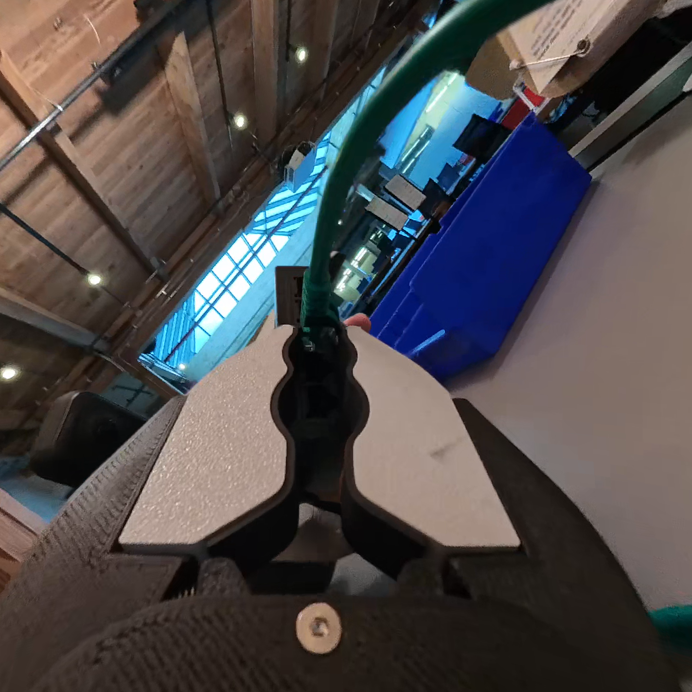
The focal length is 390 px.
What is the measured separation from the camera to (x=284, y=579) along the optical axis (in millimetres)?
217

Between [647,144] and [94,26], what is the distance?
3671 millimetres

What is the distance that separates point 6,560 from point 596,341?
905 millimetres

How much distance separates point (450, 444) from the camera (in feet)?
0.273

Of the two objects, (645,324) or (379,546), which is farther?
(645,324)

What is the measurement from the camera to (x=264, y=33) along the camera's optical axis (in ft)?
13.539

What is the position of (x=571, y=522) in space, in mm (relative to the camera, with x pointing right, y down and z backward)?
(38, 31, -69)

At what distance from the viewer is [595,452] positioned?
0.187m

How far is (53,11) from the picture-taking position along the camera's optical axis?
2.406 meters

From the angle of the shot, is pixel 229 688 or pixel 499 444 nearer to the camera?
pixel 229 688

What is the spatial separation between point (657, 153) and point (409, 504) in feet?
1.410

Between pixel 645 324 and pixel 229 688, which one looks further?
pixel 645 324

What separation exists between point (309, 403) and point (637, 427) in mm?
145

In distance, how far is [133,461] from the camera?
74 mm

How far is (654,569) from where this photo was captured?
0.434 feet

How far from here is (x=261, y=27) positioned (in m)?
4.068

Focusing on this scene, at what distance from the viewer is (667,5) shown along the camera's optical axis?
35.1 centimetres

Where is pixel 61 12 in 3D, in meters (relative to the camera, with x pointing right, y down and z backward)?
(-1.828, -2.115, -2.441)

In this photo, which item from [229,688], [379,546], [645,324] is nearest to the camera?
[229,688]

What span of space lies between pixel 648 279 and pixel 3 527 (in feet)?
3.265

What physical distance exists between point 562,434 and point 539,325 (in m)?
0.138

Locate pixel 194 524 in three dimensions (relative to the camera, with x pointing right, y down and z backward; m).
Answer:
(-0.026, 0.031, -0.064)

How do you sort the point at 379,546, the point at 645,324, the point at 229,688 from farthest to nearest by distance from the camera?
1. the point at 645,324
2. the point at 379,546
3. the point at 229,688
